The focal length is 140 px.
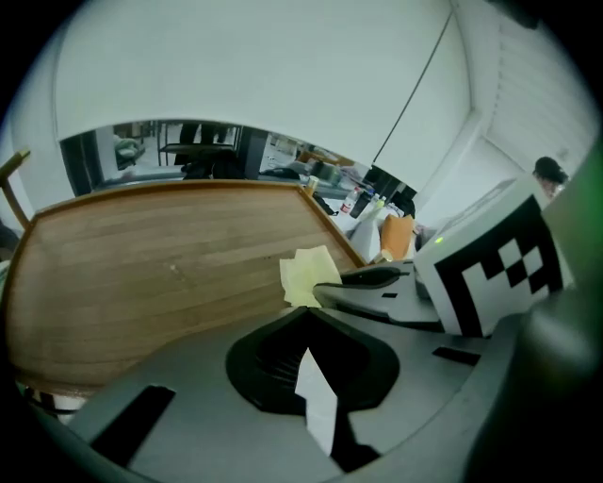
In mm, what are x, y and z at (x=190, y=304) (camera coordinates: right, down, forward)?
(-115, 66, 113)

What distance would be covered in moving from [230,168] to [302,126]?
1.210 feet

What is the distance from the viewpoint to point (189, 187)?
201 mm

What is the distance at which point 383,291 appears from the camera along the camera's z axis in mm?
96

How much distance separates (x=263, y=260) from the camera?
17.9 cm

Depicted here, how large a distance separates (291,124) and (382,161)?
2.645 ft

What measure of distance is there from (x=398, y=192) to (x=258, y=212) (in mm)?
2072

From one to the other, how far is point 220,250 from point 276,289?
8.6 cm

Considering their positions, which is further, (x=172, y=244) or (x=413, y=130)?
(x=413, y=130)

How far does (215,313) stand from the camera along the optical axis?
0.387ft

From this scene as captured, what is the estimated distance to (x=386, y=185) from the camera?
151.3 cm

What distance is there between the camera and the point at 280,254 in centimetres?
19.6

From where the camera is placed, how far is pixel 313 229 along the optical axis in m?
0.258

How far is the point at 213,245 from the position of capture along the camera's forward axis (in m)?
0.164

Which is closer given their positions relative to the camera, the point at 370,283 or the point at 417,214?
the point at 370,283

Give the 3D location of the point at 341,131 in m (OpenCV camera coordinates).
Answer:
(0.190, -0.555, 0.627)

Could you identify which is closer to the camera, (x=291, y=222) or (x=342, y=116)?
(x=291, y=222)

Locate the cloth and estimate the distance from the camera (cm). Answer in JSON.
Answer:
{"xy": [306, 276], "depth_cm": 16.2}
